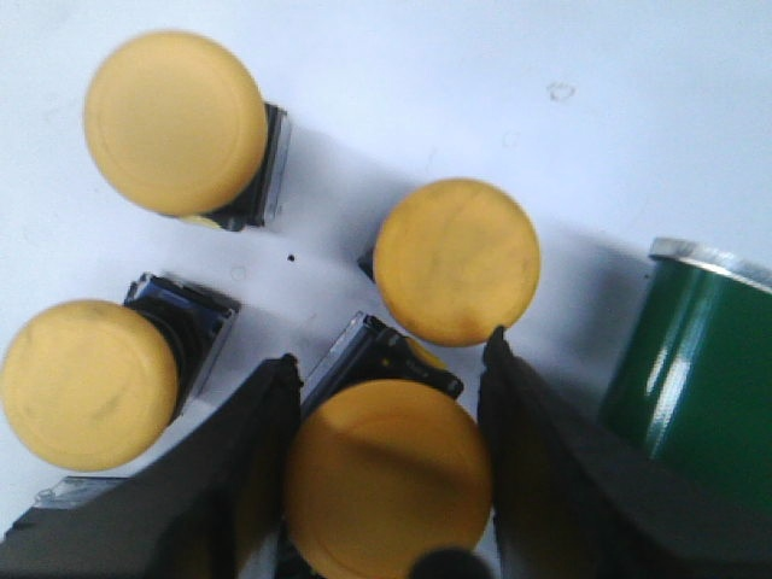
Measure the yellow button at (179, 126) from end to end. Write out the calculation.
Actual size ≈ 3.8 cm
Endpoints: (105, 63), (246, 183)
Size in the image = √((246 − 105)² + (183 − 63)²) = 185 px
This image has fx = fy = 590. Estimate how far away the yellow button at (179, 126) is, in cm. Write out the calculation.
Distance from the camera = focal length × actual size / size in the image = 590 × 3.8 / 185 = 12.1 cm
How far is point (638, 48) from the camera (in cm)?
20.9
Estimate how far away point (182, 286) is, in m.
0.191
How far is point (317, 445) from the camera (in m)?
0.108
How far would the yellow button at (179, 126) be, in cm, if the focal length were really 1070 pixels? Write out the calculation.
Distance from the camera = focal length × actual size / size in the image = 1070 × 3.8 / 185 = 22.0 cm
